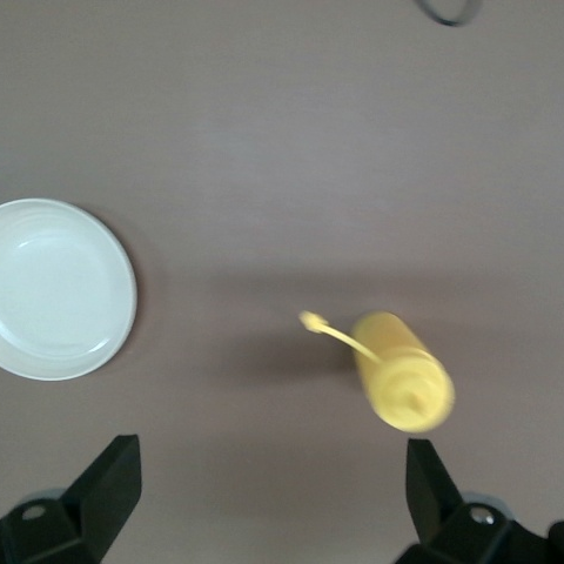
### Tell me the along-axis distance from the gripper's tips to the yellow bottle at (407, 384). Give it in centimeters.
18.4 cm.

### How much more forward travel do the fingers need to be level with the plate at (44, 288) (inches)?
13.7 in.

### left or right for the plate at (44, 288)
Left.

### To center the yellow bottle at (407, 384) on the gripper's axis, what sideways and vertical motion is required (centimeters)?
Right by 9.0 cm; down by 4.0 cm.

